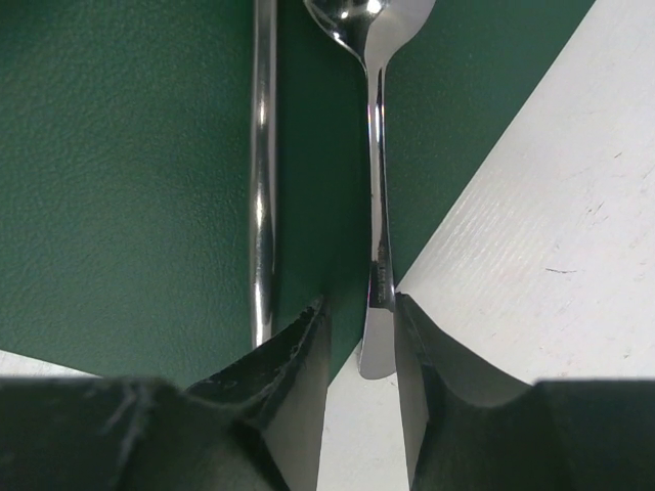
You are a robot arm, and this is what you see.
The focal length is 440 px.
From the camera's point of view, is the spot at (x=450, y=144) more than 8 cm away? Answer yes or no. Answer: Yes.
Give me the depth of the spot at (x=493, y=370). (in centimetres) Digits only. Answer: 8
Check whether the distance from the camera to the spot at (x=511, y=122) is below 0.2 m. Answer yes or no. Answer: Yes.
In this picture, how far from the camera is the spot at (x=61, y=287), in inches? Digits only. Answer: 5
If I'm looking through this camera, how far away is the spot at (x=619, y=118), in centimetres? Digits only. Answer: 14
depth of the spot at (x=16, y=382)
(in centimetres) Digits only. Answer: 4
